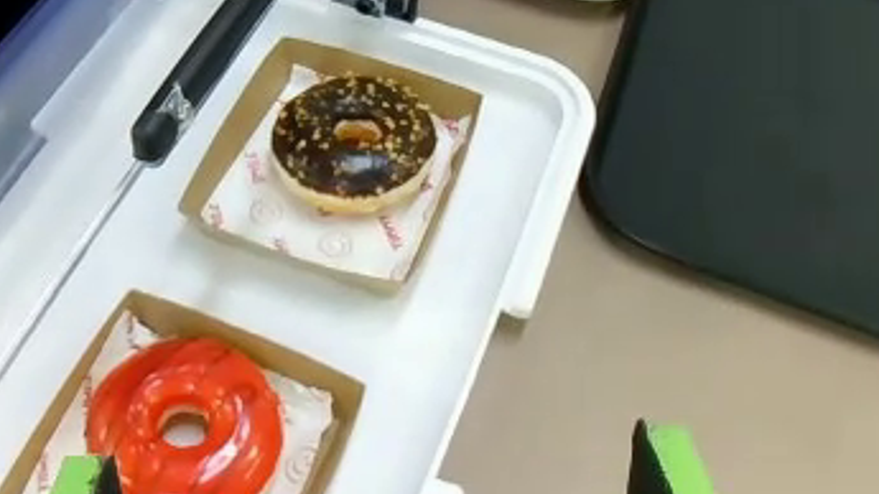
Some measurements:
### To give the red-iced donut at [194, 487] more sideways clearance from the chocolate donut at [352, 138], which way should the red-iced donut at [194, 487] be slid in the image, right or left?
left

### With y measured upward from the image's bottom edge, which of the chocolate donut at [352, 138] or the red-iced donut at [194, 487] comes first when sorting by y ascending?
the red-iced donut

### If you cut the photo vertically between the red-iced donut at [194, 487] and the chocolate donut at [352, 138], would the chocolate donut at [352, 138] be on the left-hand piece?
no

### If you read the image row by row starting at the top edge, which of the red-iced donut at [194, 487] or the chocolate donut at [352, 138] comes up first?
the chocolate donut

